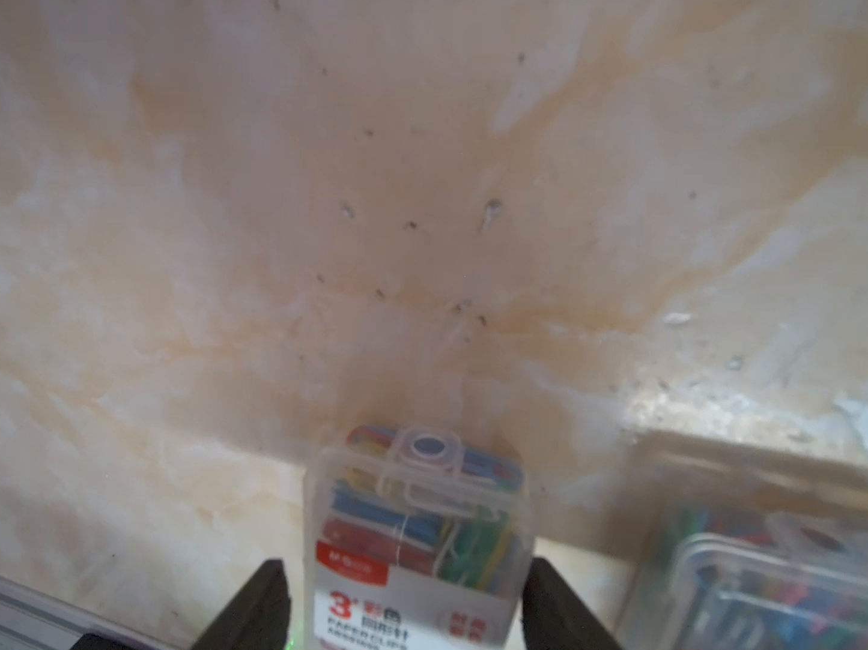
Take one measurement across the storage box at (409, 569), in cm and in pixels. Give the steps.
Actual size ~ 4.9 cm
Edges: (306, 567), (526, 573)
Apparent size = sqrt((526 - 306)**2 + (573 - 567)**2) = 220 px
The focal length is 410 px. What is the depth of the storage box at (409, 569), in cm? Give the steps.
Depth = focal length * actual size / apparent size = 410 * 4.9 / 220 = 9.1 cm
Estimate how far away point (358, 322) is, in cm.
10.0
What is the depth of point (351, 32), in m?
0.079
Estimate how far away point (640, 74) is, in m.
0.069
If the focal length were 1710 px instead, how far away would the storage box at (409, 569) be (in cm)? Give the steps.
Depth = focal length * actual size / apparent size = 1710 * 4.9 / 220 = 38.1 cm
